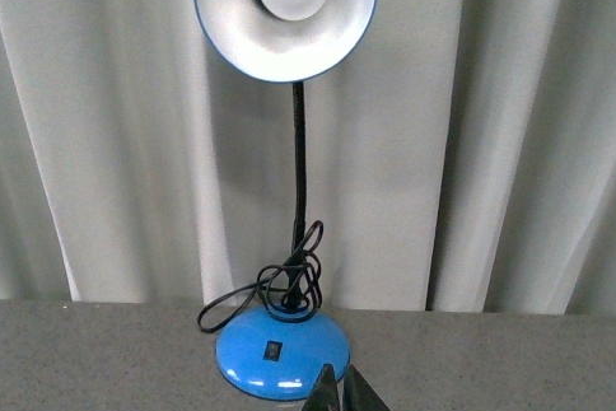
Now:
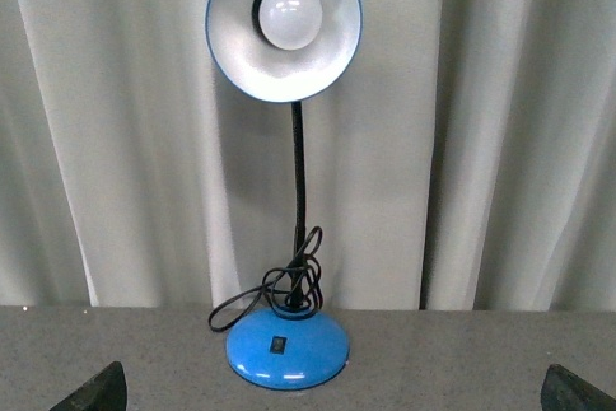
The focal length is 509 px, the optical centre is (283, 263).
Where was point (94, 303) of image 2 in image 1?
[75, 297]
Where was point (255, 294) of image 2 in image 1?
[249, 291]
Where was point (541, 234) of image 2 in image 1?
[561, 233]
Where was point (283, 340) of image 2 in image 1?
[278, 345]
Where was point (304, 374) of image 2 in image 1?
[301, 382]
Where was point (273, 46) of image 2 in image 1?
[272, 15]
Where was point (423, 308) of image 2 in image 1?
[429, 309]
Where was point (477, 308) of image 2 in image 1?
[488, 310]
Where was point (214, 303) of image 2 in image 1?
[204, 300]
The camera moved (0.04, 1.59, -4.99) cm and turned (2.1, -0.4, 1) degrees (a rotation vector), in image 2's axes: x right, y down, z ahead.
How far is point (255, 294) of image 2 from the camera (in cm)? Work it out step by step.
Match in image 1: (249, 291)
Lens distortion: small
Corrected for the turn = (249, 291) rotated by (-2.1, 0.4, -1) degrees = (253, 310)
Shift in y = 310 − 294 = 16 px
Pixels from centre = 310 − 263 = 47 px
Depth = (focal length × move down − pixels from centre × move ahead) / shift = (509 × 1.59 − 47 × (-4.99)) / 16 = (809.31 − (-234.53)) / 16 = 1043.84 / 16 = 65.2 cm
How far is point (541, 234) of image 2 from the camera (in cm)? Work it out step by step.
Match in image 1: (561, 233)
Lens distortion: small
Corrected for the turn = (561, 233) rotated by (-2.1, 0.4, -1) degrees = (565, 247)
Shift in x = 565 − 541 = 24 px
Pixels from centre = 565 − 283 = 282 px
Depth = (focal length × move right − pixels from centre × move ahead) / shift = (509 × 0.04 − 282 × (-4.99)) / 24 = (20.36 − (-1407.18)) / 24 = 1427.54 / 24 = 59.5 cm
